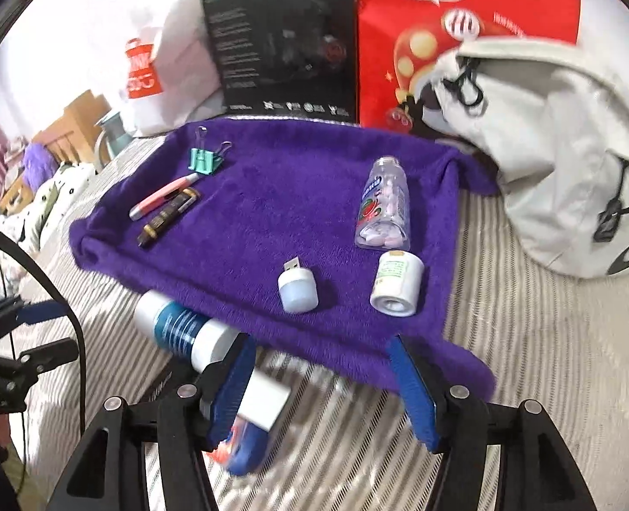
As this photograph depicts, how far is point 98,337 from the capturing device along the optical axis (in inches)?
7.00

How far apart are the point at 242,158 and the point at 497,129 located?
0.25m

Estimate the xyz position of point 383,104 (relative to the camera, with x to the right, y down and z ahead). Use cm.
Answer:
(7.5, -17.0, 25.7)

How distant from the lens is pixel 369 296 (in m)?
0.17

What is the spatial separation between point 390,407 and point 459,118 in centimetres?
21.4

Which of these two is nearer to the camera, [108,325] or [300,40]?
[108,325]

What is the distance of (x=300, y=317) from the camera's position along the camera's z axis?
0.17 metres

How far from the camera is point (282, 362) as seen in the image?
15.7 centimetres

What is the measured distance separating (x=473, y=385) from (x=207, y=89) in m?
0.47

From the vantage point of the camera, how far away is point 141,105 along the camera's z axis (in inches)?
12.25

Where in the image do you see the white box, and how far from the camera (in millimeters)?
[266, 402], 122 millimeters

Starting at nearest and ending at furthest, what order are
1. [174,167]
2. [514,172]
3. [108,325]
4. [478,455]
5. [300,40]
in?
[478,455]
[514,172]
[108,325]
[300,40]
[174,167]

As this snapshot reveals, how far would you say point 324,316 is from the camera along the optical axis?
167 mm

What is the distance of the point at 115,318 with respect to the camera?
7.40 inches

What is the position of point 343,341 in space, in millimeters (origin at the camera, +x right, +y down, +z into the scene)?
(17, 52, 156)

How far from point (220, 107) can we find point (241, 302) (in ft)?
1.13

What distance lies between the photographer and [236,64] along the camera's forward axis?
0.29m

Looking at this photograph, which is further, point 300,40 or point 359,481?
point 300,40

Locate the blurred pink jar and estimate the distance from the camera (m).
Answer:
(242,446), 0.112 m
